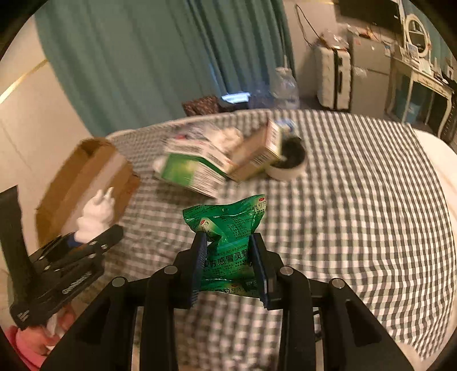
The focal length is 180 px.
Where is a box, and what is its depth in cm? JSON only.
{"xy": [260, 149], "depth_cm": 24.3}
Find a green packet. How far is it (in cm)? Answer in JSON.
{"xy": [227, 226], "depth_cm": 10.8}
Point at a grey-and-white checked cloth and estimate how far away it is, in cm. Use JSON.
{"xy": [365, 217], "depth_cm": 20.5}
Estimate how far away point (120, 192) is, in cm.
32.3
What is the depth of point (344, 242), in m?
0.20
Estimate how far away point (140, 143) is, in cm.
47.9
